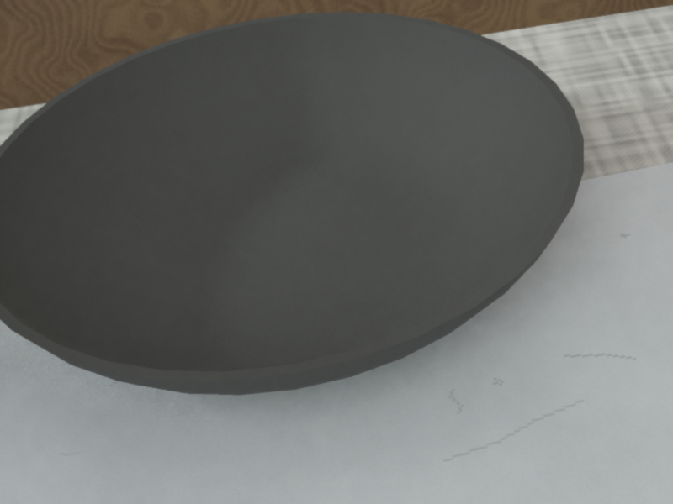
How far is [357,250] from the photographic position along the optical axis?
33.8cm

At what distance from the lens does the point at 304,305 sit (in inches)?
12.70

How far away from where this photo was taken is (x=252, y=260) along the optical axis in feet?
1.119

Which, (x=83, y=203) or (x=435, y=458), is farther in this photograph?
(x=83, y=203)

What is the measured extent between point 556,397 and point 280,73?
158mm

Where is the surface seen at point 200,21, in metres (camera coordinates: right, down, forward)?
(-0.087, -0.147, 0.740)

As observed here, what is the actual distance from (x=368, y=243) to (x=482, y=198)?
0.117ft

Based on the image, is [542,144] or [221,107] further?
[221,107]

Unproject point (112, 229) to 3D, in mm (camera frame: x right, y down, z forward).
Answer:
(-69, -7, 356)

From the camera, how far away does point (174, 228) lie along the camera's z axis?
14.14 inches

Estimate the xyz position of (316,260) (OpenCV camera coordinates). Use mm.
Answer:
(-6, 3, 337)

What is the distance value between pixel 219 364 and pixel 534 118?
0.383 ft

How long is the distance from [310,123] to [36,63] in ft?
1.363

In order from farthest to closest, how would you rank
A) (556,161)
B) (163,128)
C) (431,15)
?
(431,15), (163,128), (556,161)

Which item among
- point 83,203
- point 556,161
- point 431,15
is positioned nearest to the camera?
point 556,161

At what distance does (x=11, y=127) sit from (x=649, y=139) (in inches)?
8.98

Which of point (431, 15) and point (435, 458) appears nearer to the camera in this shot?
point (435, 458)

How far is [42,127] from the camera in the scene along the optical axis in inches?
14.16

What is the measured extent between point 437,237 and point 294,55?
9.2 cm

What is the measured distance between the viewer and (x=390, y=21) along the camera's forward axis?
1.244ft

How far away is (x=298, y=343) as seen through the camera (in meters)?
0.311

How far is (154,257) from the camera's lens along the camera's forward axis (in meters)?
0.349

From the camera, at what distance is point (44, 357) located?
32.6cm
